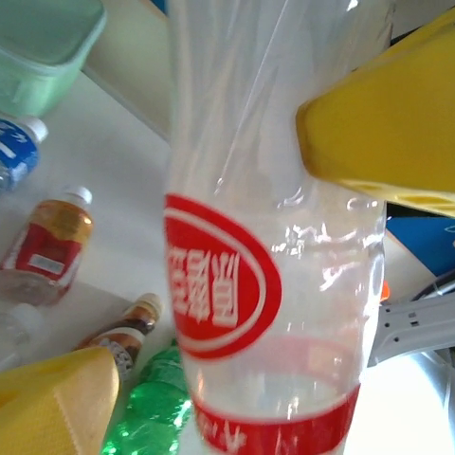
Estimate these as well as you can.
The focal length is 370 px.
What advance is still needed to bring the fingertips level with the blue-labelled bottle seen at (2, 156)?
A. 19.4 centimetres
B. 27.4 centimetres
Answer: B. 27.4 centimetres
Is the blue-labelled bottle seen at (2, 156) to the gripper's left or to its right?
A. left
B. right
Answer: A. left
